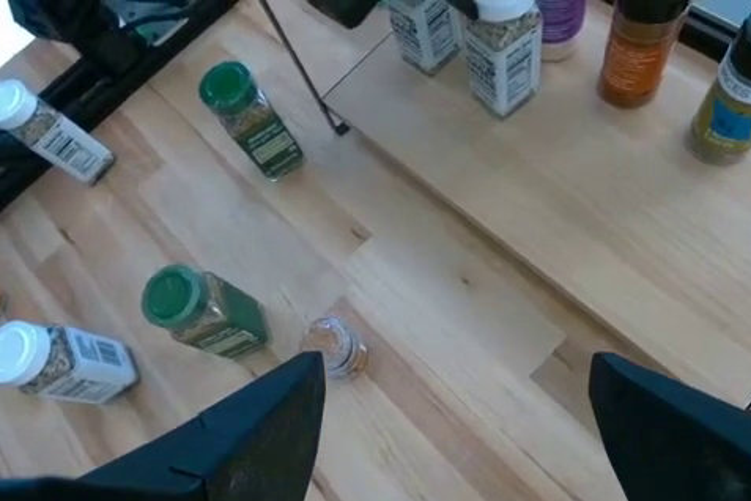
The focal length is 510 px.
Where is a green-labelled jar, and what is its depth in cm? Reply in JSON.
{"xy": [211, 317], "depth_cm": 35.6}
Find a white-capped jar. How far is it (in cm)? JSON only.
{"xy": [65, 363], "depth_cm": 37.7}
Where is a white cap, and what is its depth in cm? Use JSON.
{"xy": [16, 348], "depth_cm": 35.9}
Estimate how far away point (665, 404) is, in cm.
7.9
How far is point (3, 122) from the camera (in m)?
0.440
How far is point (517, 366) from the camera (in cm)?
39.0
